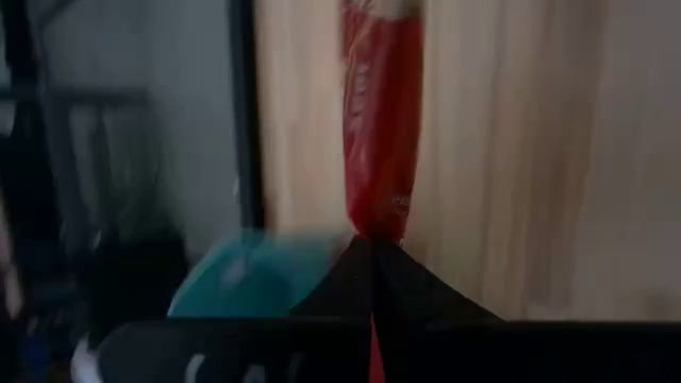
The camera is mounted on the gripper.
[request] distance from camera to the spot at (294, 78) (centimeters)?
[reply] 31.4
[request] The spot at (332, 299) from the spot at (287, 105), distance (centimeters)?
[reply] 28.3
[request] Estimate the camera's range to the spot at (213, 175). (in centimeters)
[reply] 41.3
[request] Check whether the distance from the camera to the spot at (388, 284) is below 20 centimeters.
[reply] yes
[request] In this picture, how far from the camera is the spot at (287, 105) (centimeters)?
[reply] 32.4
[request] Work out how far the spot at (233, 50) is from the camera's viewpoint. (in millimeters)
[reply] 338
